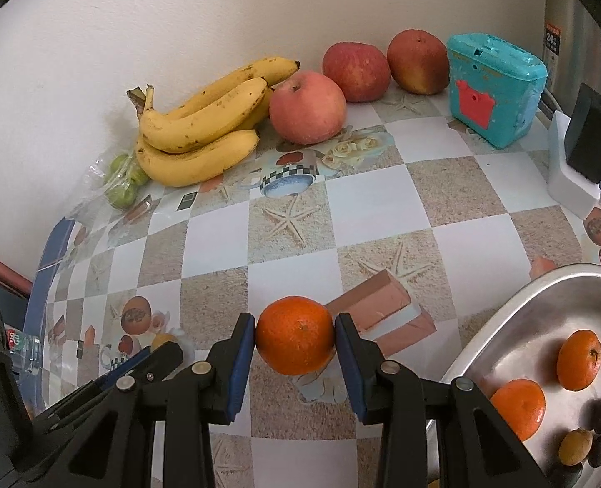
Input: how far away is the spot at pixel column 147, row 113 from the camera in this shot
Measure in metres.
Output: It's 0.235 m away.
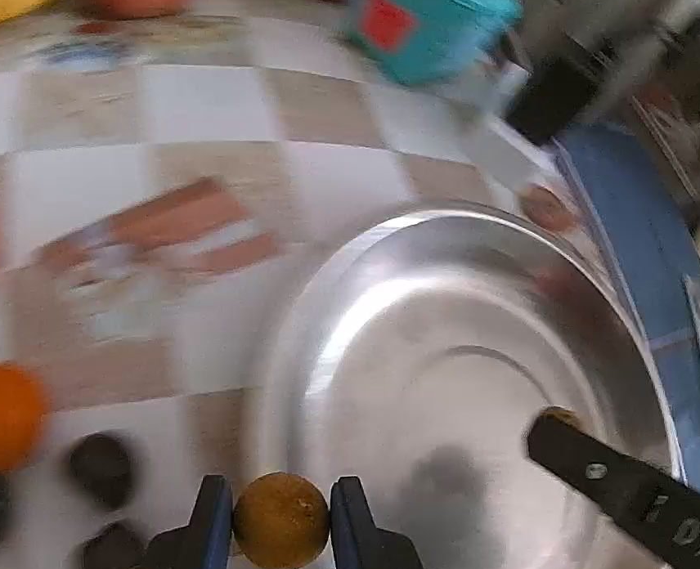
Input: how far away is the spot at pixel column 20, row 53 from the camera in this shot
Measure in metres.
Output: It's 0.215 m away.
